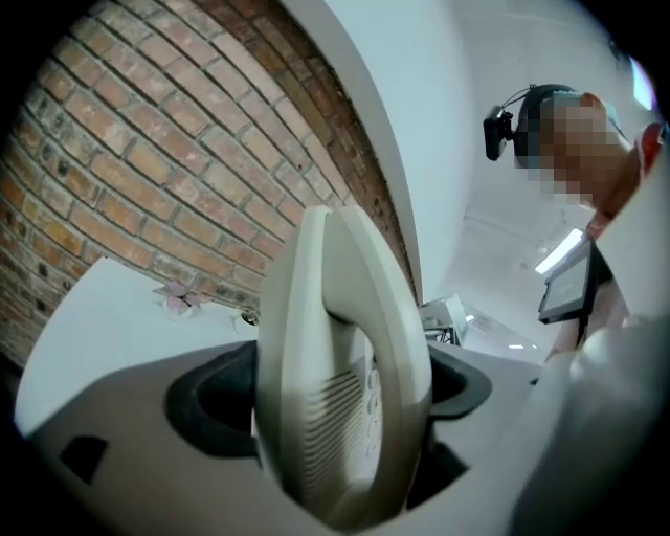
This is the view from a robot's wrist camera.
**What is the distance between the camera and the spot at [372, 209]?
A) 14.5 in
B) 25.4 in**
B

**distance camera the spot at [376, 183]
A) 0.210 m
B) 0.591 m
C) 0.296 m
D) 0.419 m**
B

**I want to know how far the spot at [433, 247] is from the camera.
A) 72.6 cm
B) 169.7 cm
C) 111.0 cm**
C

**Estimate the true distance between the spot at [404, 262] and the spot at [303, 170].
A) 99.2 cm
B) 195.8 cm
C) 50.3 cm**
A

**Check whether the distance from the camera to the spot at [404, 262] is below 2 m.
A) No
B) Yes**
B

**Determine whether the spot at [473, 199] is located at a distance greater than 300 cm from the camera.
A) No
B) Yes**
A

